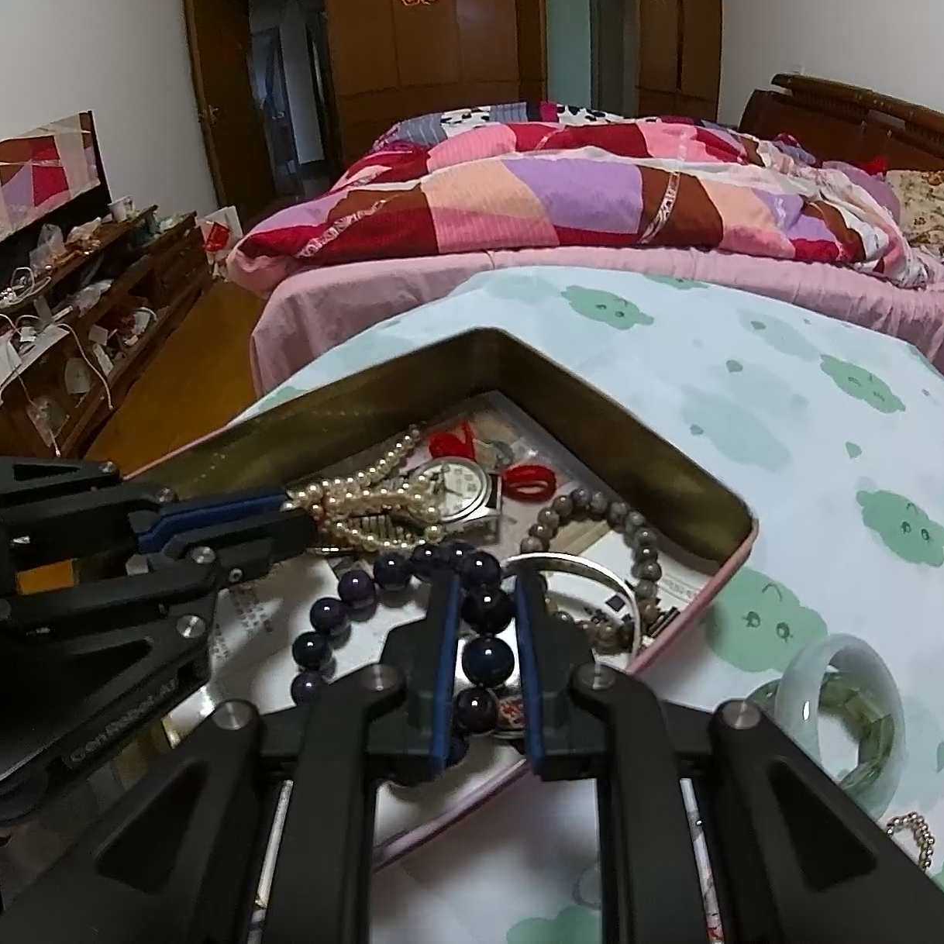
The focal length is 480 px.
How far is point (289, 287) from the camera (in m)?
0.74
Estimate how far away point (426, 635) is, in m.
0.09
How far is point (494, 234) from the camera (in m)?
0.74
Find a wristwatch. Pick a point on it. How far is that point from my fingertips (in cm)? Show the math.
Where the fingertips would meet: pixel (484, 596), depth ≈ 12.9 cm
Wristwatch: pixel (466, 490), depth ≈ 18.3 cm
Forward = object depth - fingertip depth = 18.3 - 12.9 = 5.4 cm
Right of the fingertips ≈ -0.6 cm
Down from the fingertips ≈ -2.7 cm
Distance = √(forward² + right² + down²) = √(5.4² + (-0.6)² + (-2.7)²) = 6.1 cm
